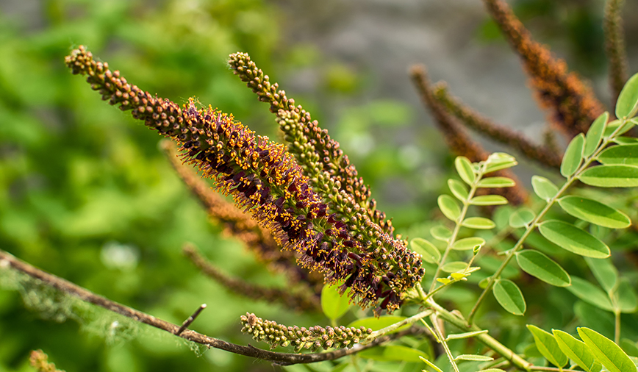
[request] Is the camera closer to the spot at pixel <240, 221> than to the green leaflet at <594, 212>? True or false?
[reply] False
[request] how far is the green stem at <541, 215> from the green leaflet at <594, 212> in real life
In inches, please.
[reply] Roughly 0.7 inches
[request] does the green stem at <541, 215> sit further than 4 inches away from the lens
True or false?
[reply] True
[request] From where this photo was taken, how far away is the spot at pixel <311, 209>? In inches, please.
[reply] Roughly 6.4 inches
[request] What's the distance between the spot at pixel <221, 215> and the spot at pixel <240, 221>? In inches, please.
[reply] Roughly 0.3 inches
